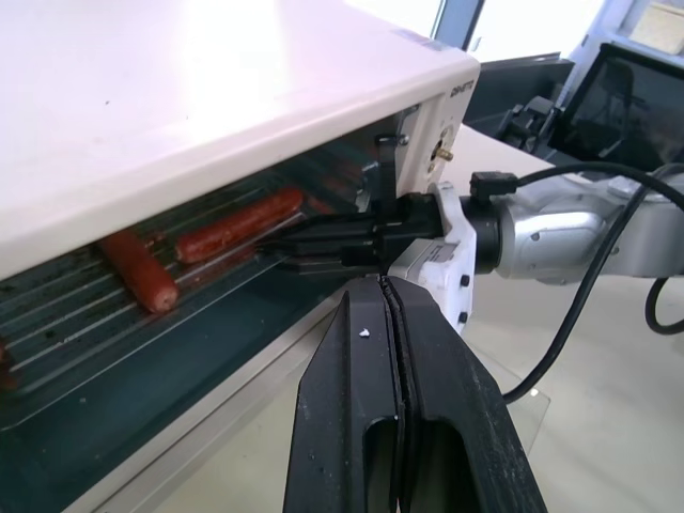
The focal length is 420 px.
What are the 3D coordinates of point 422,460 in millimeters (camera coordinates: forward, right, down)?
(62, 12, 30)

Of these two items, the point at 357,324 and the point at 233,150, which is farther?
the point at 233,150

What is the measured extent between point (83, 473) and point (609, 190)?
1.018ft

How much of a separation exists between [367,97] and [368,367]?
145 mm

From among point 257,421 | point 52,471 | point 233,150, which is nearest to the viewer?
point 233,150

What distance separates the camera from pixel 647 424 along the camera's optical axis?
307 mm

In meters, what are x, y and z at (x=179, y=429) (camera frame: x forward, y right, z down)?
(0.211, -0.081, 0.086)

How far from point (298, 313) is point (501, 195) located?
15.5 centimetres

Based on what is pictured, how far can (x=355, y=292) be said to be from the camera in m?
0.083

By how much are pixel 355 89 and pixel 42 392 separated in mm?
196

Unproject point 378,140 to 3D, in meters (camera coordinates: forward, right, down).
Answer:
(0.244, 0.022, -0.068)

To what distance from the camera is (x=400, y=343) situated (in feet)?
0.233

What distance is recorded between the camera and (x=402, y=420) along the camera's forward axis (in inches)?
2.38

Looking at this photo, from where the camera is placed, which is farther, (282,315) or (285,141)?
(282,315)

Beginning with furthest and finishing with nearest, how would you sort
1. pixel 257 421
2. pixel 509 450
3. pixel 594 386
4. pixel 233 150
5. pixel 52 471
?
pixel 594 386 > pixel 257 421 > pixel 52 471 > pixel 233 150 > pixel 509 450

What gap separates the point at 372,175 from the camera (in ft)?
0.888

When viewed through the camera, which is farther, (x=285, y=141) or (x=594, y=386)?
(x=594, y=386)

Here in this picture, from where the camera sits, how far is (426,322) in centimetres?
7.5

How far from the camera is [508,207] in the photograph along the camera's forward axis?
0.236 metres

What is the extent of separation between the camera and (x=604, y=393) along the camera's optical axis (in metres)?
0.321

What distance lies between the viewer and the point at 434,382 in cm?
6.4

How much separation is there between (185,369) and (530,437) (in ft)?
0.757

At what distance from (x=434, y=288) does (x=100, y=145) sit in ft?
0.433
